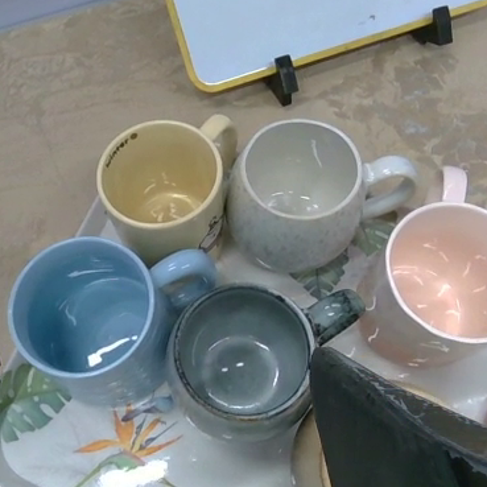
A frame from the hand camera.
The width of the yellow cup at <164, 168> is 8.0 centimeters.
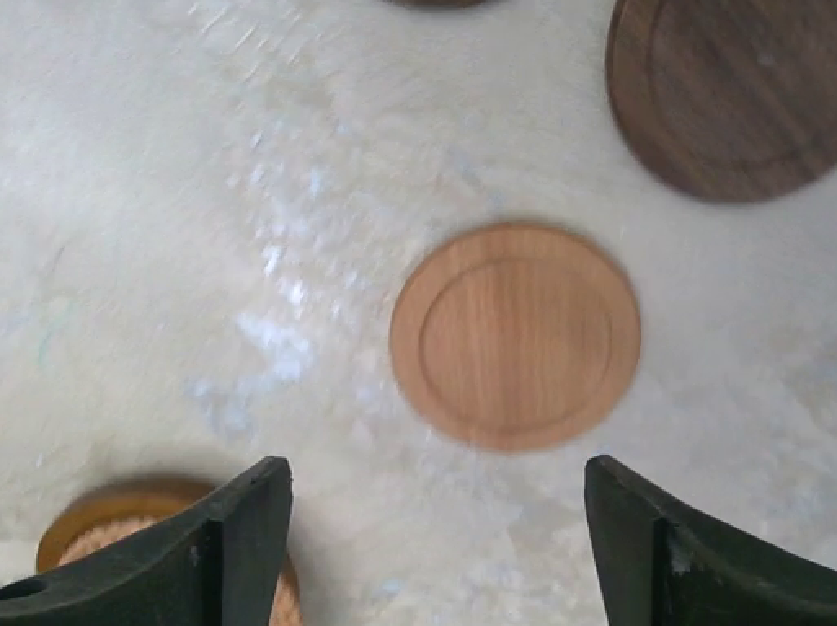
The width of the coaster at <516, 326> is 8.9 centimeters.
